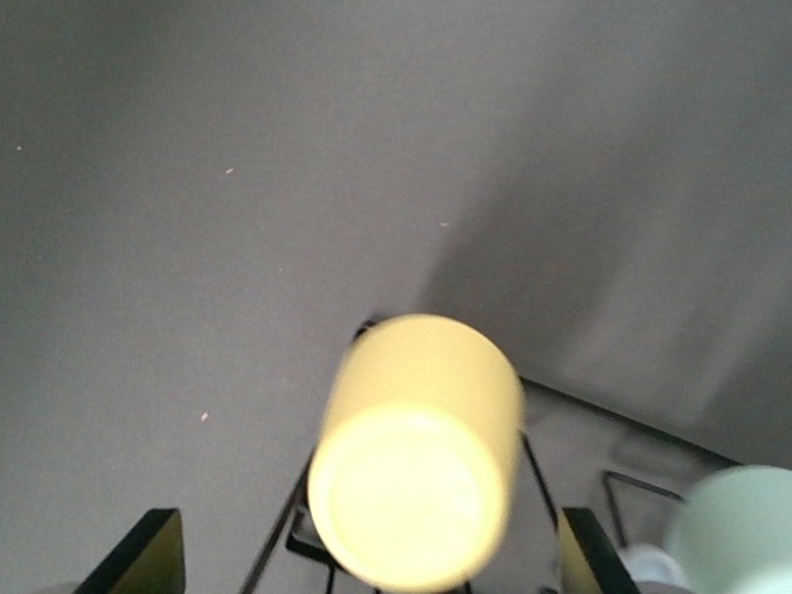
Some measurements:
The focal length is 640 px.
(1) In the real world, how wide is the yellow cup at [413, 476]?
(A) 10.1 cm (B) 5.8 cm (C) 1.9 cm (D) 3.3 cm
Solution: B
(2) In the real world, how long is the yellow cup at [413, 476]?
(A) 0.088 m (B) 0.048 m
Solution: A
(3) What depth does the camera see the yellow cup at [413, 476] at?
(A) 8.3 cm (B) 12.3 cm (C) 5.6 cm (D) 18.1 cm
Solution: D
